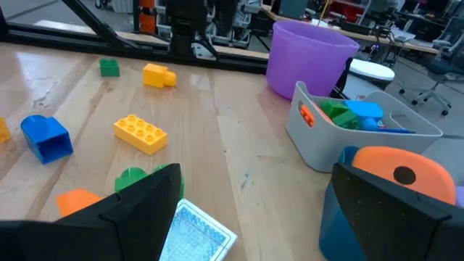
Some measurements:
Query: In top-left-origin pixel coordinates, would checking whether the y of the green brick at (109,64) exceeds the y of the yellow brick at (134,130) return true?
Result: no
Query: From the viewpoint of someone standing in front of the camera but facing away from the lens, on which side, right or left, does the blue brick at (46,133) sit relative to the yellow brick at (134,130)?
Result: left
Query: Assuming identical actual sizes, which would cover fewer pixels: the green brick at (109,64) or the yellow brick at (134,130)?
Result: the green brick
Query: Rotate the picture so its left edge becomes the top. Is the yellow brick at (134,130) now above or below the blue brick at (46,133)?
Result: below
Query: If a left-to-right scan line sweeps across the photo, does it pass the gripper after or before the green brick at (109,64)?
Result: after
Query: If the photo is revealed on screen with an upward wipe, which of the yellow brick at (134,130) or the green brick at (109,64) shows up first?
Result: the yellow brick
